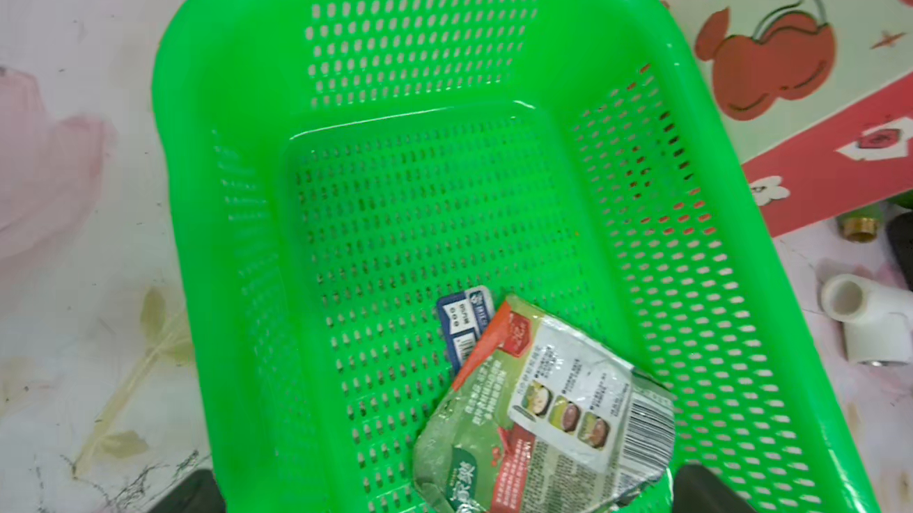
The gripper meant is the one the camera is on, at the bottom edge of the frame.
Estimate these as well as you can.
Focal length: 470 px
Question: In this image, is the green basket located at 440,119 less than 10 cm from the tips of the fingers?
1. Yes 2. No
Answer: 2.

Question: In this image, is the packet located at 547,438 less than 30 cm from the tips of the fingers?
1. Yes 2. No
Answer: 1.

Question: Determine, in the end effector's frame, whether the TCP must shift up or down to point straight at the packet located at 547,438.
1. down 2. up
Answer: 1.

